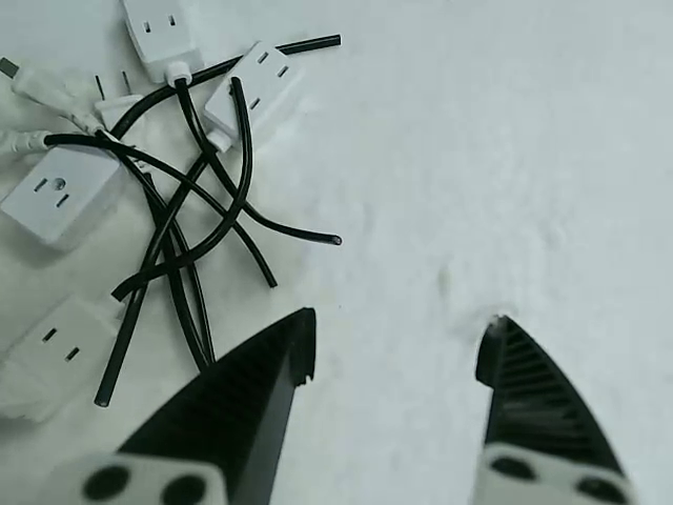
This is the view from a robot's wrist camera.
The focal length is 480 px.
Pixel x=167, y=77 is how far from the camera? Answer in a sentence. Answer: The estimated depth of pixel x=167, y=77 from the camera is 233 millimetres.
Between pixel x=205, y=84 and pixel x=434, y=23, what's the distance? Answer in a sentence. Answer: Taking depth into account, pixel x=205, y=84 and pixel x=434, y=23 are 126 millimetres apart.
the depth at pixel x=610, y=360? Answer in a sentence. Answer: The camera's distance to pixel x=610, y=360 comes out to 226 millimetres.
